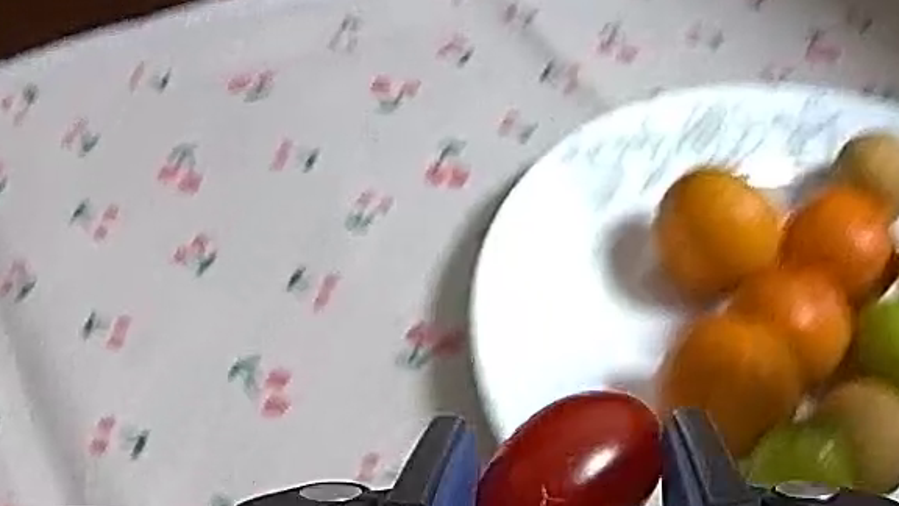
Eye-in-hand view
Prompt: In a mirror-image copy of this photo, is the red cherry tomato near (573, 473) to the left or right of the orange near (720, 227)?
Response: right

Prompt: Suppose the orange near (720, 227) gets nudged to the right in the picture; would it end up more centred?
Response: no

Prompt: Comparing closeness to the camera, which of these claims is accurate: the red cherry tomato near (573, 473) is nearer or the orange near (720, 227) is nearer?
Response: the red cherry tomato is nearer

Prompt: If this were one lens of a stereo pair, which would show the larger disparity between left and right images: the red cherry tomato near (573, 473) or the orange near (720, 227)?
Response: the red cherry tomato

